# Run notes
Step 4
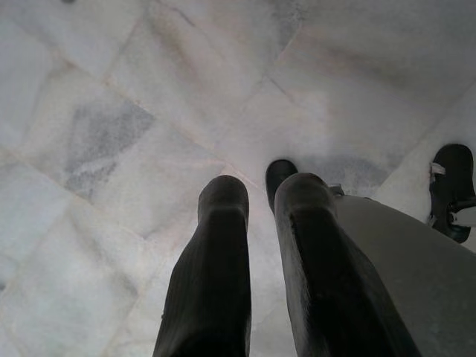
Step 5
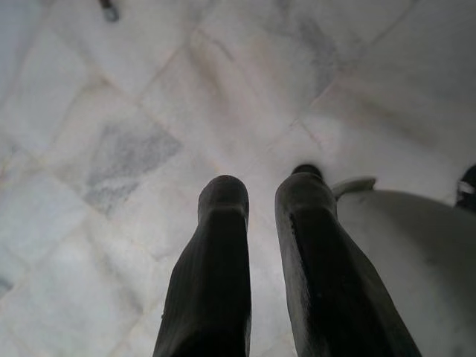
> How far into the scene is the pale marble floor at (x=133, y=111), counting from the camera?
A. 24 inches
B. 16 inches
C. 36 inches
A.
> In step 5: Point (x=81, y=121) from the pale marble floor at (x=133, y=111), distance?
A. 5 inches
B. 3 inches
A.
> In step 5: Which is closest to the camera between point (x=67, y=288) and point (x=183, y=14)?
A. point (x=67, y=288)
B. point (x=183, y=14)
B.
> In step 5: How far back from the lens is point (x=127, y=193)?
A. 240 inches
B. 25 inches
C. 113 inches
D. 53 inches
B.
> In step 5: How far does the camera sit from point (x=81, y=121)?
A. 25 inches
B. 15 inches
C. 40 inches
A.
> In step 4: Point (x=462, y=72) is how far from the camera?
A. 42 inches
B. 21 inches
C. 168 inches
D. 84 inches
B.
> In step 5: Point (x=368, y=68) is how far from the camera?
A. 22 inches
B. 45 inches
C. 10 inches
A.
